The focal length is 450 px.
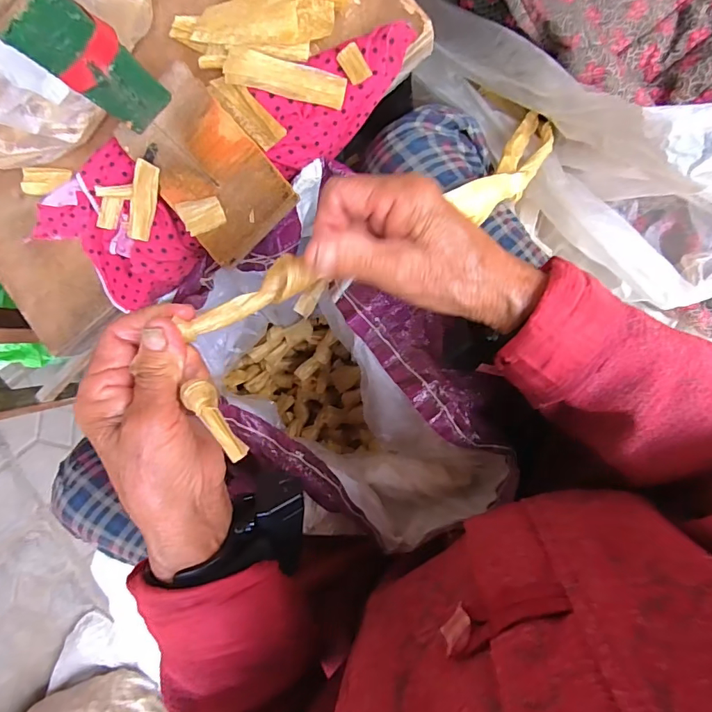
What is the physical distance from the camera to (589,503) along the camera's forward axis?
25.0 cm

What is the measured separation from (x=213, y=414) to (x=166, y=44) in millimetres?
305

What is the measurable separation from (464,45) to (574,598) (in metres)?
0.541

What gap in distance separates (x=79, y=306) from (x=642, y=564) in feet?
1.360

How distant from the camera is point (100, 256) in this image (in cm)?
36.0

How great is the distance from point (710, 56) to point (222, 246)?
24.32 inches

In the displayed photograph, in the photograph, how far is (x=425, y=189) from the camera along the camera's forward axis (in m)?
0.225

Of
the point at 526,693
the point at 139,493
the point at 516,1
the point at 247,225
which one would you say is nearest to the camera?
the point at 526,693

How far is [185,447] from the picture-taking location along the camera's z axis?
23.3 cm

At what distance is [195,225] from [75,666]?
1.018m

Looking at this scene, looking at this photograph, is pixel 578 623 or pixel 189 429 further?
pixel 189 429

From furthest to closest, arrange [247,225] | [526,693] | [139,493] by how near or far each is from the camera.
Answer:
[247,225], [139,493], [526,693]

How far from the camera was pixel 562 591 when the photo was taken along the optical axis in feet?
0.634

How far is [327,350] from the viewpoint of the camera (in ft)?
1.481

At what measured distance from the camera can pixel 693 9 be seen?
1.826ft

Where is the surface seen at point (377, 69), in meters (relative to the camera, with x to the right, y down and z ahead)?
(0.015, -0.207, 0.322)

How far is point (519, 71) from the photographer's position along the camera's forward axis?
438 mm

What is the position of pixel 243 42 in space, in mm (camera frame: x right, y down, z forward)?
(-82, -227, 322)

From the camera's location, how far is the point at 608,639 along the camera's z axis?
16.7 cm

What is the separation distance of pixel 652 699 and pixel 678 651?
2.3 cm

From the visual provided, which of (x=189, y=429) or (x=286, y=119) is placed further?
(x=286, y=119)

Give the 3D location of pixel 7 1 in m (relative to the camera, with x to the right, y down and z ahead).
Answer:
(-0.173, -0.176, 0.219)

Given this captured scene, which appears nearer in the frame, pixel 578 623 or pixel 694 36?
pixel 578 623
